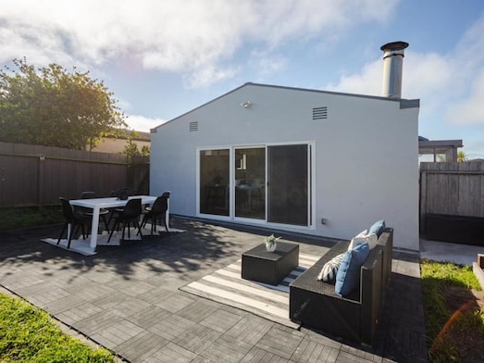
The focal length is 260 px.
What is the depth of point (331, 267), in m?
2.67
